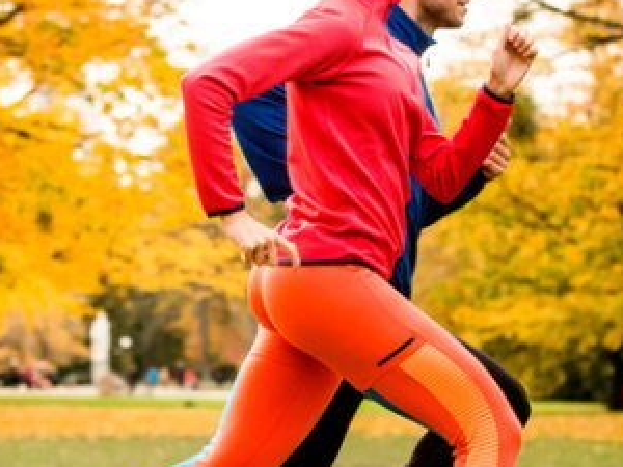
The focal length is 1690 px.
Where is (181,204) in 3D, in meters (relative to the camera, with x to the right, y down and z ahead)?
(-2.20, -0.49, 28.60)

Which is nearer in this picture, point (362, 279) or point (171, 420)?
point (362, 279)

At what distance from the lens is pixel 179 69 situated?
1040 inches

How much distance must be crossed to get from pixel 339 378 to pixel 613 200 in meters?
20.0

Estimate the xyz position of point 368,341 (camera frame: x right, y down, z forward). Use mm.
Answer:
(135, 256, 4011)

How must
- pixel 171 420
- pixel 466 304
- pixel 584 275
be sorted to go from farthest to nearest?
1. pixel 466 304
2. pixel 171 420
3. pixel 584 275

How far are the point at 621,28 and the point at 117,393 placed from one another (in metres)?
50.0

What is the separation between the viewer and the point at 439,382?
4027 mm

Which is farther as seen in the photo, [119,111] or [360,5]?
[119,111]

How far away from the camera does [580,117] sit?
31.8m

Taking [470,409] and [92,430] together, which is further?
[92,430]

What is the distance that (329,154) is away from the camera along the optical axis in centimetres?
408

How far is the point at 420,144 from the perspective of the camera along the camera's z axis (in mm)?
4371

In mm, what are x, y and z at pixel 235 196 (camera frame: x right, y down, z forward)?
(-174, -86, 3883)

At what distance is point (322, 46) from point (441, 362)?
0.80 metres

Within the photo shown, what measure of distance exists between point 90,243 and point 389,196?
2681cm

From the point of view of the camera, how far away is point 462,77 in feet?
105

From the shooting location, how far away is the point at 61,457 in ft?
67.3

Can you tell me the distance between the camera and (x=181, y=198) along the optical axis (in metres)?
28.1

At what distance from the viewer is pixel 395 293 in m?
4.08

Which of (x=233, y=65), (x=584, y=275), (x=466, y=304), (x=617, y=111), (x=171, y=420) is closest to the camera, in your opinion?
(x=233, y=65)

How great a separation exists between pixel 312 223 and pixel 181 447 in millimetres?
19254

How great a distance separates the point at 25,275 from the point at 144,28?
10.7m
